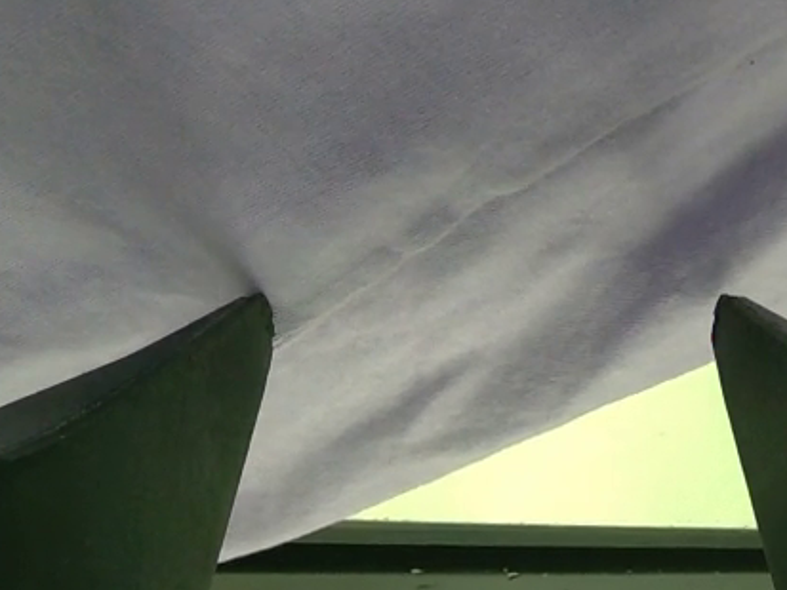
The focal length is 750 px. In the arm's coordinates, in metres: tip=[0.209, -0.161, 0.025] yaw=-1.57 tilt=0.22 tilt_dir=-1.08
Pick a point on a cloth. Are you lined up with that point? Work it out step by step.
Cloth: pixel (456, 4)
Going straight down, the gripper lands at: (473, 280)
Offset right in the picture ≈ -0.002 m
Offset up in the picture ≈ 0.062 m
Picture right, in the arm's axes = (cos(yaw), sin(yaw)) = (cos(-1.57), sin(-1.57)) = (0.001, -1.000)
Picture up, in the arm's axes = (-sin(yaw), cos(yaw)) = (1.000, 0.001)
Move = offset right · picture right + offset up · picture up = -0.002 · (0.001, -1.000) + 0.062 · (1.000, 0.001) = (0.062, 0.002) m
Target = tip + move = (0.209, -0.161) + (0.062, 0.002) = (0.271, -0.159) m
Length of the move = √(0.062² + 0.002²) = 0.062 m
Lined up (within 0.02 m)? 0.062 ≥ 0.02, so no
